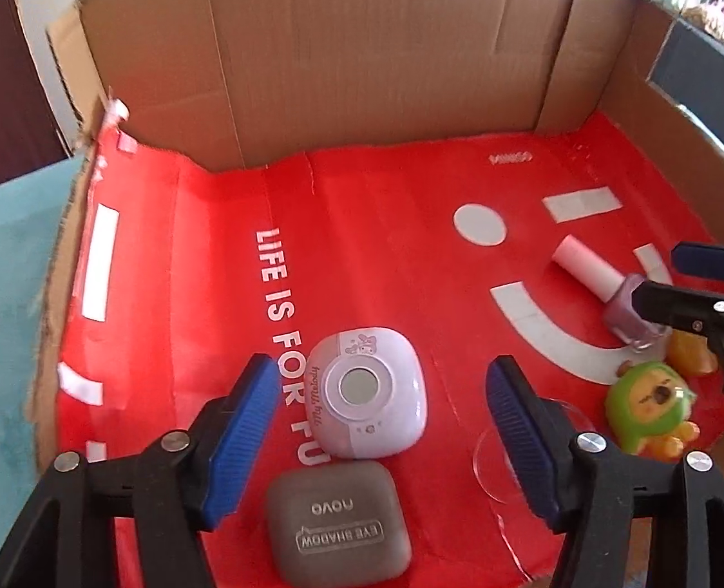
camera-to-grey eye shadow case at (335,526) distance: 122 millimetres
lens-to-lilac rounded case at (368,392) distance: 141 millimetres
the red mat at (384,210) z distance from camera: 218 millimetres
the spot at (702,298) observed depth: 118 millimetres
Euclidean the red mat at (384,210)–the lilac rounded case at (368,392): 113 millimetres
